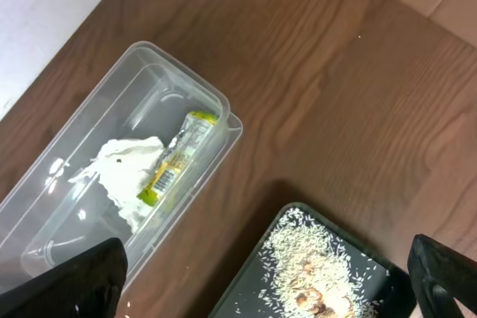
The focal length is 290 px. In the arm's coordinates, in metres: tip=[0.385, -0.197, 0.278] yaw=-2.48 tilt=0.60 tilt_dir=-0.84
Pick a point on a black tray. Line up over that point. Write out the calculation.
Black tray: at (386, 287)
Going straight down, the gripper lands at: (271, 220)
Gap right in the image ≈ 0.146 m
Gap up in the image ≈ -0.082 m
Image right, in the arm's axes = (cos(yaw), sin(yaw)) = (cos(-2.48), sin(-2.48)) = (-0.789, -0.614)
Image up, in the arm's axes = (-sin(yaw), cos(yaw)) = (0.614, -0.789)
Move = gap right * image right + gap up * image up = 0.146 * (-0.789, -0.614) + (-0.082) * (0.614, -0.789) = (-0.166, -0.025) m
Target = tip + move = (0.385, -0.197) + (-0.166, -0.025) = (0.219, -0.222) m
Distance to move = sqrt((-0.166)^2 + (-0.025)^2) = 0.168 m
Already lined up (within 0.02 m)? 0.168 >= 0.02, so no
